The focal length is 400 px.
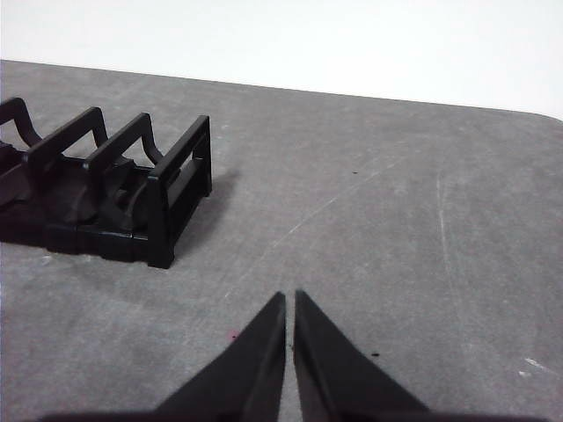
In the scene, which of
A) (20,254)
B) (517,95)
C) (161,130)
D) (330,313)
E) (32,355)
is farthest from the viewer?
(517,95)

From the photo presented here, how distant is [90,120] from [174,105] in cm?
25.0

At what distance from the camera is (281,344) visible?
0.101 m

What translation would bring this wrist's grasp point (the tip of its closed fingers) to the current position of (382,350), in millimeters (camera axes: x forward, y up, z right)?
(129, -59, 58)

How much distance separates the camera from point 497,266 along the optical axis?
33.0 cm

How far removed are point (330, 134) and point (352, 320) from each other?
12.64 inches

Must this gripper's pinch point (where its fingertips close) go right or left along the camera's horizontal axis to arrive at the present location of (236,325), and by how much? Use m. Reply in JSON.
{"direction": "left", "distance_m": 0.035}

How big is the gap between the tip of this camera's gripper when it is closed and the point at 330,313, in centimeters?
15.8

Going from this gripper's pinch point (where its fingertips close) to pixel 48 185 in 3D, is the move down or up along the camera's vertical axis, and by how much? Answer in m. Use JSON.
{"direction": "up", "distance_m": 0.048}

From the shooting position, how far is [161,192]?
10.42 inches

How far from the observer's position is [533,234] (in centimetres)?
37.6

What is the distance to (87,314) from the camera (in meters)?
0.256

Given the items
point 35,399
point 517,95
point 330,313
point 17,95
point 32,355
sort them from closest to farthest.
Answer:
point 35,399
point 32,355
point 330,313
point 17,95
point 517,95

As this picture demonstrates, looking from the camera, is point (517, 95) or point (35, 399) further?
point (517, 95)

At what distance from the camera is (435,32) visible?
0.624m

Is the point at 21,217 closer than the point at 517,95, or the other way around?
the point at 21,217

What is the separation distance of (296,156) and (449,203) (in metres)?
0.177

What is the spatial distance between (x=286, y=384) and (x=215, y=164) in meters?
0.272

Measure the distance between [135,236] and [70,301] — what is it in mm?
59

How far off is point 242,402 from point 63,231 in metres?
0.274

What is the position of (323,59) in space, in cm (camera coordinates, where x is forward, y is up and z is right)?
(65.9, 25.0, 5.7)

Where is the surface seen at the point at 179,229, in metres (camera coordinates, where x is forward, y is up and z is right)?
(0.325, -0.016, -0.089)

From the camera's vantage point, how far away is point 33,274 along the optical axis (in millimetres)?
281

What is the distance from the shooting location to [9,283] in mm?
272

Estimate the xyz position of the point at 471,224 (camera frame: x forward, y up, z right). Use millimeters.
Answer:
(380, -14, 175)

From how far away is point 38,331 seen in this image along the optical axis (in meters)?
0.242

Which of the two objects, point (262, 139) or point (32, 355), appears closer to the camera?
point (32, 355)
